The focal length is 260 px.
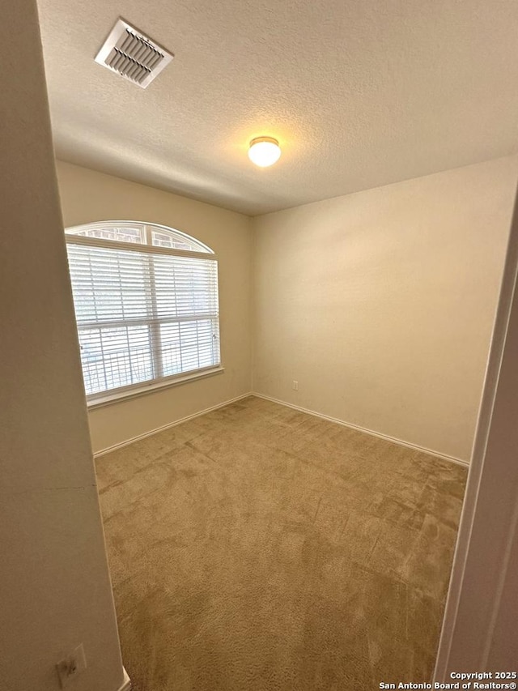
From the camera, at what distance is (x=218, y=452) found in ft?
8.52

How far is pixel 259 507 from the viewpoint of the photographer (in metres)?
1.92

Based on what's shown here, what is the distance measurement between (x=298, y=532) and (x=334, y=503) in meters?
0.40

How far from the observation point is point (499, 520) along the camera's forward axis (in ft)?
1.87

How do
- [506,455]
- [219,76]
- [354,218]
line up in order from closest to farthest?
[506,455] → [219,76] → [354,218]

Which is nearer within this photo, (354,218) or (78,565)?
(78,565)

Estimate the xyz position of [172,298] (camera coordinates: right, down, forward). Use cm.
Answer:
(-100, -55, 302)

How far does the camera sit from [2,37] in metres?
0.56

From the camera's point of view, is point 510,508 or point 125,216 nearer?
point 510,508

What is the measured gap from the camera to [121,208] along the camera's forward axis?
248 centimetres

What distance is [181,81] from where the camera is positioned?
4.29ft

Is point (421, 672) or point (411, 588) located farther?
point (411, 588)

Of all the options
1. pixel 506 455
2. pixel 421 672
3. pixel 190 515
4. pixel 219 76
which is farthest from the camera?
pixel 190 515

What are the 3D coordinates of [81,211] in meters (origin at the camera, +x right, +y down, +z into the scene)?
(-1.54, -1.16, 2.24)

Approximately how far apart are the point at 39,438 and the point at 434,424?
2.99 meters

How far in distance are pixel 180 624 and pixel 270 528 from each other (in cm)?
69

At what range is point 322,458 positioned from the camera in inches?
98.6

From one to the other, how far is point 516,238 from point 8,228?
3.57ft

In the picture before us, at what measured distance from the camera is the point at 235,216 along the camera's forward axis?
3461 millimetres

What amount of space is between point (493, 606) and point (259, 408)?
120 inches

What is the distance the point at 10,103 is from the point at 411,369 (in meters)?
3.02

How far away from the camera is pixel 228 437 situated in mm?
2879

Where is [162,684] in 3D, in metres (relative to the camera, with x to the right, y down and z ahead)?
(-0.39, 1.35, 1.03)
